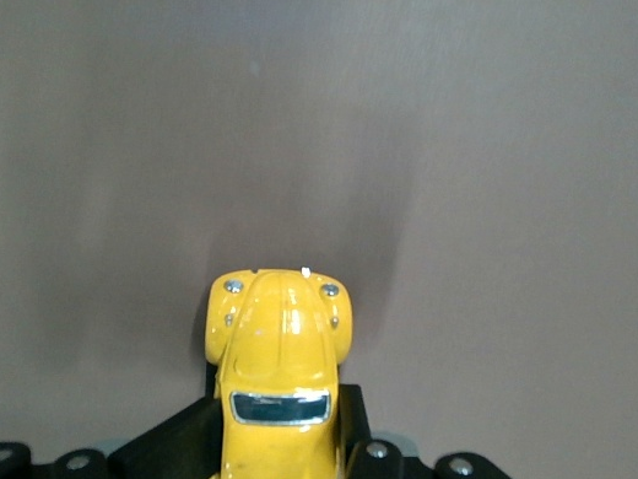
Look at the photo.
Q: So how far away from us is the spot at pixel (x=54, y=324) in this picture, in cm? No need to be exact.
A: 16
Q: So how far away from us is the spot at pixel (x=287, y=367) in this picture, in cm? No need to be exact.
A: 13
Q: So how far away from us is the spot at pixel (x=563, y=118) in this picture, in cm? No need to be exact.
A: 18
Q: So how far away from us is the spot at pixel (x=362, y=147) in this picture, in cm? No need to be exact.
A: 17
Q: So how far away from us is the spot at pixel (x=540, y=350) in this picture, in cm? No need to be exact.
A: 18
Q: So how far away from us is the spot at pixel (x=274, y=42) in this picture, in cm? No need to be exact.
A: 16
